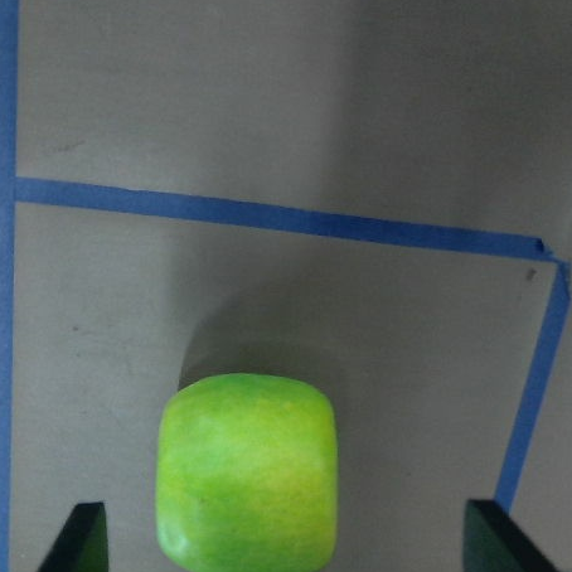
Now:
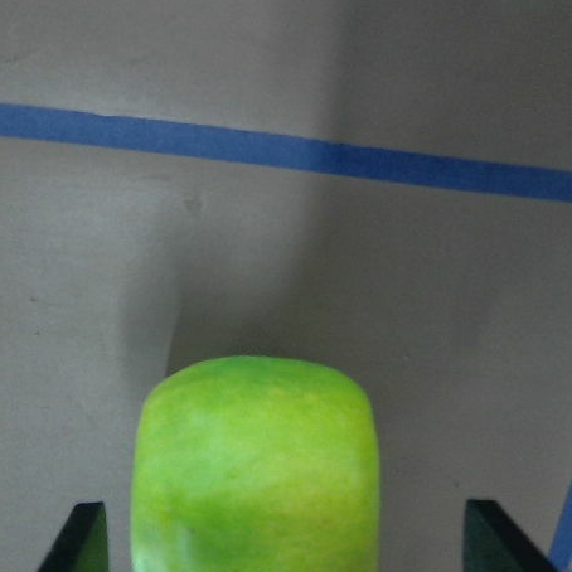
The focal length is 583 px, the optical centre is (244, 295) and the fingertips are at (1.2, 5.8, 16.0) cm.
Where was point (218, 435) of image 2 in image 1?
[220, 432]
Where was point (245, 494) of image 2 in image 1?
[239, 474]
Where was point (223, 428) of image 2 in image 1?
[223, 428]
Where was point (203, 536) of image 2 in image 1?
[210, 504]
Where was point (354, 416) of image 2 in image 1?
[319, 418]
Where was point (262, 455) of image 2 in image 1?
[252, 447]
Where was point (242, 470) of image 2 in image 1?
[237, 457]
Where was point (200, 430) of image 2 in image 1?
[207, 429]
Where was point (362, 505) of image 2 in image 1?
[323, 483]
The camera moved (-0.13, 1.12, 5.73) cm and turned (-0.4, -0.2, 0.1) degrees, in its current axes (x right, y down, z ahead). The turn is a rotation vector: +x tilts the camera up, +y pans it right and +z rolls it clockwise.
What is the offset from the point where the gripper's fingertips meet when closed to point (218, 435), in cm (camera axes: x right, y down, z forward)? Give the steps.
Same point in image 1: (220, 432)
Lens distortion: small
Without the rotation = (220, 432) rotated by (0.4, 0.2, -0.1) degrees = (222, 428)
Parallax in y = 428 - 435 = -7 px, too small to triangulate
Depth ≈ 15.0 cm
Right of the camera = (x - centre x) · depth / focal length = (218 - 244) · 15.0 / 583 = -0.7 cm
Down from the camera = (y - centre y) · depth / focal length = (435 - 295) · 15.0 / 583 = 3.6 cm
From the fingertips = (right, down, depth) - fingertips = (-0.7, 3.6, 15.0) - (1.2, 5.8, 16.0) = (-1.9, -2.2, -1.0) cm
Would closing now pinch that exact spot? no
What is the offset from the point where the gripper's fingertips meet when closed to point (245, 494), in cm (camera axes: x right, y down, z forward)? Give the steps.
Same point in image 1: (239, 474)
Lens distortion: small
Without the rotation = (239, 474) rotated by (0.4, 0.2, -0.1) degrees = (241, 470)
Parallax in y = 470 - 494 = -24 px
Pixels from centre = 470 - 295 = 175 px
Depth = (focal length · move down - pixels from centre · move ahead) / parallax = (583 · 1.12 - 175 · 5.73) / (-24) = (652.96 - 1002.75) / (-24) = -349.79 / (-24) = 14.6 cm
Right of the camera = (x - centre x) · depth / focal length = (245 - 244) · 14.6 / 583 = 0.0 cm
Down from the camera = (y - centre y) · depth / focal length = (494 - 295) · 14.6 / 583 = 5.0 cm
From the fingertips = (right, down, depth) - fingertips = (0.0, 5.0, 14.6) - (1.2, 5.8, 16.0) = (-1.2, -0.8, -1.4) cm
Would closing now pinch that exact spot? maybe
